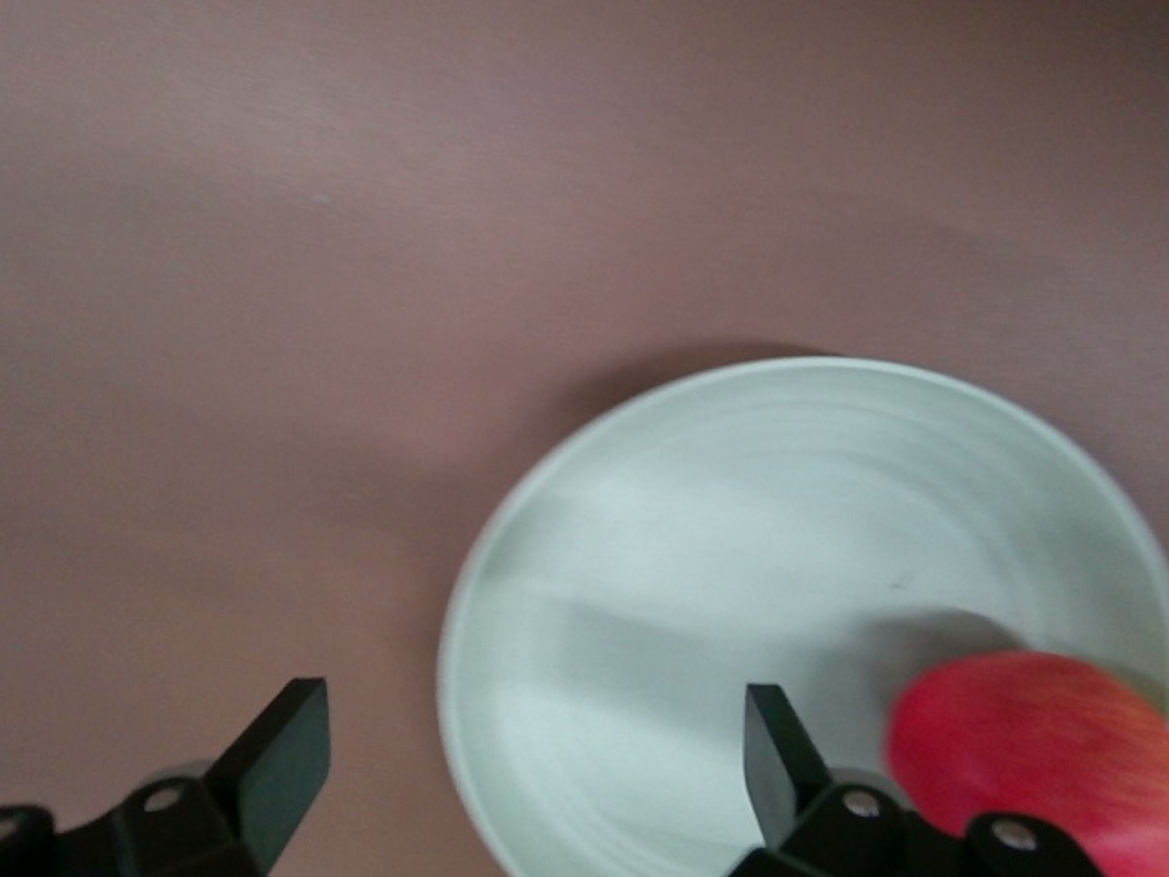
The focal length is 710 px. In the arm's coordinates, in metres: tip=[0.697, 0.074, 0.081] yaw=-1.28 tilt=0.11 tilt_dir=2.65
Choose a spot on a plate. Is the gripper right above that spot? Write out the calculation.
Plate: at (826, 528)
Going straight down, the gripper lands at: (571, 578)
Error right in the image ~ 0.083 m
Error up in the image ~ 0.017 m
Image right, in the arm's axes = (cos(yaw), sin(yaw)) = (cos(-1.28), sin(-1.28)) = (0.287, -0.958)
Image up, in the arm's axes = (-sin(yaw), cos(yaw)) = (0.958, 0.287)
Move = error right * image right + error up * image up = 0.083 * (0.287, -0.958) + 0.017 * (0.958, 0.287) = (0.040, -0.075) m
Target = tip + move = (0.697, 0.074) + (0.040, -0.075) = (0.737, -0.001) m
Length of the move = sqrt(0.040**2 + (-0.075)**2) = 0.085 m
Lined up (within 0.02 m)? 0.085 >= 0.02, so no
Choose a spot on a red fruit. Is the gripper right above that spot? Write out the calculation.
Red fruit: at (1025, 731)
Going straight down, the gripper lands at: (571, 578)
Error right in the image ~ 0.124 m
Error up in the image ~ -0.021 m
Image right, in the arm's axes = (cos(yaw), sin(yaw)) = (cos(-1.28), sin(-1.28)) = (0.287, -0.958)
Image up, in the arm's axes = (-sin(yaw), cos(yaw)) = (0.958, 0.287)
Move = error right * image right + error up * image up = 0.124 * (0.287, -0.958) + (-0.021) * (0.958, 0.287) = (0.015, -0.125) m
Target = tip + move = (0.697, 0.074) + (0.015, -0.125) = (0.712, -0.051) m
Length of the move = sqrt(0.015**2 + (-0.125)**2) = 0.126 m
Lined up (within 0.02 m)? 0.126 >= 0.02, so no
